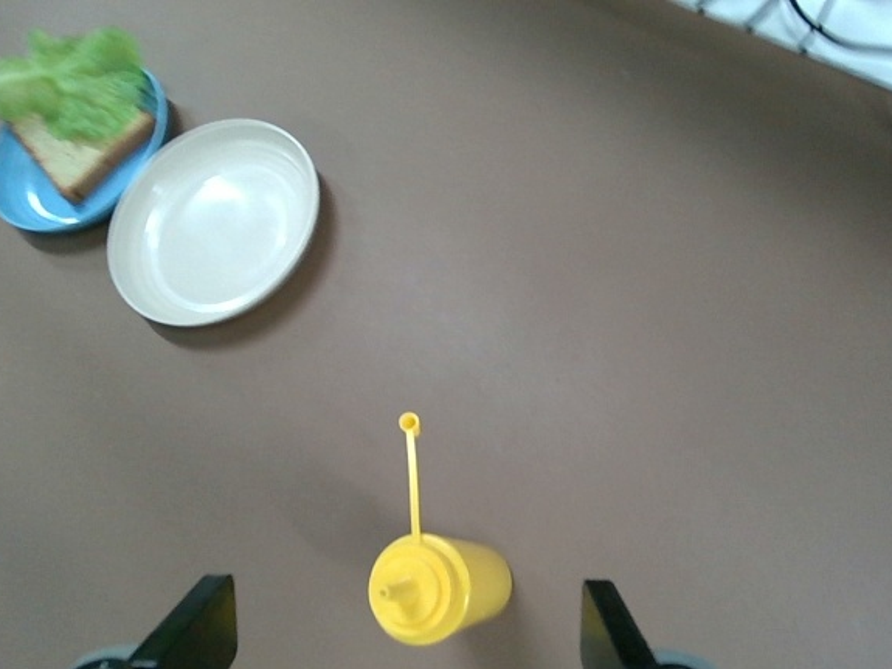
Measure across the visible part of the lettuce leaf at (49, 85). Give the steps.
Actual size ≈ 9.2 cm
Edges: (49, 36), (49, 131)
Apparent size = 131 − 36 = 95 px
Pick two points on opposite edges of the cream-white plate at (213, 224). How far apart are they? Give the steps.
Actual size ≈ 19.8 cm
Edges: (132, 306), (296, 141)
Apparent size = √((296 − 132)² + (306 − 141)²) = 233 px
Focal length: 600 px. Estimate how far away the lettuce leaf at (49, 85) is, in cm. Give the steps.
Distance from the camera = focal length × actual size / apparent size = 600 × 9.2 / 95 = 58.1 cm
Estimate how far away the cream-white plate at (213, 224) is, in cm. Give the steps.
Distance from the camera = focal length × actual size / apparent size = 600 × 19.8 / 233 = 51.0 cm
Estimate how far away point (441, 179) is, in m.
0.497
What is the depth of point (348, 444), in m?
0.443
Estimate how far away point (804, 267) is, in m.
0.408
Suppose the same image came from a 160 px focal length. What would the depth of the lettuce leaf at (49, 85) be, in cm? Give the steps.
Distance from the camera = focal length × actual size / apparent size = 160 × 9.2 / 95 = 15.5 cm
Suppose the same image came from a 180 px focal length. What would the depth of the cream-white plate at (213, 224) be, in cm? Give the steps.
Distance from the camera = focal length × actual size / apparent size = 180 × 19.8 / 233 = 15.3 cm
